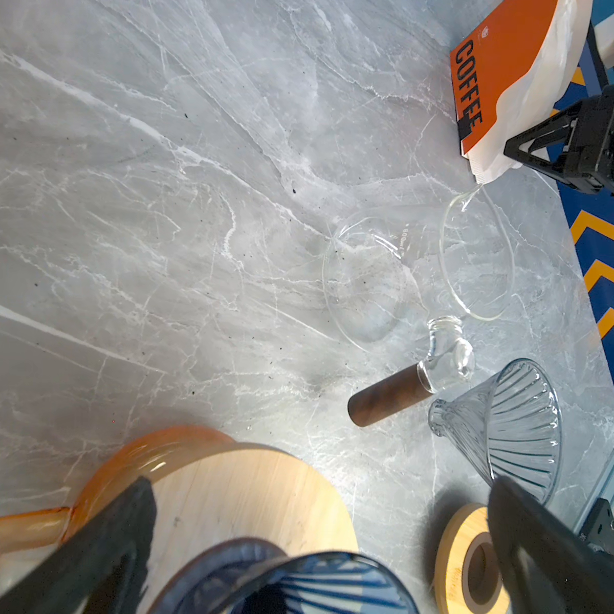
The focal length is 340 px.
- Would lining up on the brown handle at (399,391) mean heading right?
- Yes.
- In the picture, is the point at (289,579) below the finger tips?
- Yes.
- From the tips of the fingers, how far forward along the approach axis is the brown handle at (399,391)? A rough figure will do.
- About 11 cm.
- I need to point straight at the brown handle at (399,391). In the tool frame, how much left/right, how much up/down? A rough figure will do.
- Right 5 cm, then down 6 cm.
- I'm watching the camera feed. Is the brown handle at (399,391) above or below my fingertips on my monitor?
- Above.
